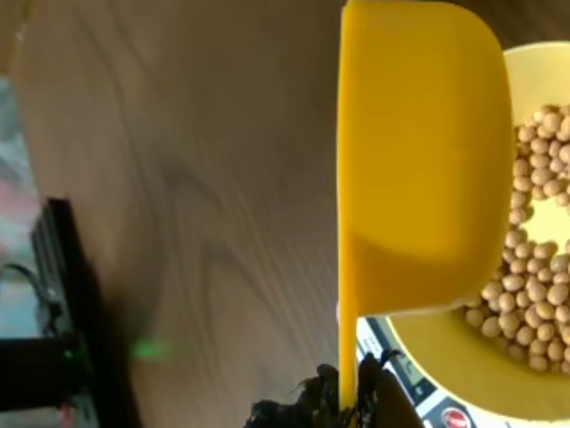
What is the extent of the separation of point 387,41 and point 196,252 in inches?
14.88

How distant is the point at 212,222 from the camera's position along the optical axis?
44.8 cm

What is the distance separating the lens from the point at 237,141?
1.435 ft

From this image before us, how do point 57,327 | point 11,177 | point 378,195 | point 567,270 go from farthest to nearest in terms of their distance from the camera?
point 11,177 → point 57,327 → point 567,270 → point 378,195

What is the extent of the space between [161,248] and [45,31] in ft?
1.488

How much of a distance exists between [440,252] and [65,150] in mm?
660

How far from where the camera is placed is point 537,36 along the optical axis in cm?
26.7

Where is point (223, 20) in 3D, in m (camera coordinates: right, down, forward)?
(-0.049, -0.156, 0.474)

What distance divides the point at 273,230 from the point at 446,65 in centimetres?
30.3

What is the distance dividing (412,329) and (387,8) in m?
0.135

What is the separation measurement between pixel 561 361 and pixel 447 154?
139 mm

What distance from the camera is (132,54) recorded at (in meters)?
0.593

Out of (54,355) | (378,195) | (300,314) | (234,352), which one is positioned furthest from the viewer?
(54,355)

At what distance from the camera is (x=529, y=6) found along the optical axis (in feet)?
0.893

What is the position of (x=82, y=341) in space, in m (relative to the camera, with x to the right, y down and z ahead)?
(-0.183, 0.116, 0.542)

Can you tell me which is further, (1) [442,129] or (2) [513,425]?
(2) [513,425]

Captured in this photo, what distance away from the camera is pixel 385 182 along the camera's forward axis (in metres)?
0.092

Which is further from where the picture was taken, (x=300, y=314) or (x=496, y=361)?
(x=300, y=314)

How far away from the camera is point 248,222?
41.6 centimetres

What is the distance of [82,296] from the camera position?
580 millimetres

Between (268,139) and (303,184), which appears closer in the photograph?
(303,184)

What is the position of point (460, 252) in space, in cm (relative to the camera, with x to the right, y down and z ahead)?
(3.0, 0.6, 9.5)

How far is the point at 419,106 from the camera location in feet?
0.304
